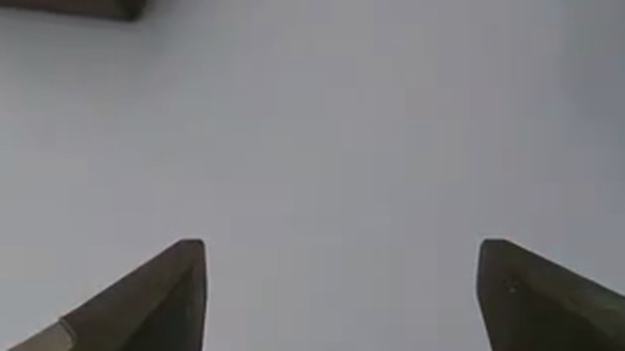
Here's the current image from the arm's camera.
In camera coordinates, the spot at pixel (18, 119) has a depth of 0.322 m.
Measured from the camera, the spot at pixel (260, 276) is 0.274 m away.
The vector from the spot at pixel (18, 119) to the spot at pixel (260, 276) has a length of 0.155 m.
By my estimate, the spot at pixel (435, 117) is 0.293 m from the camera.
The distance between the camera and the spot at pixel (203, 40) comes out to 0.326 m.
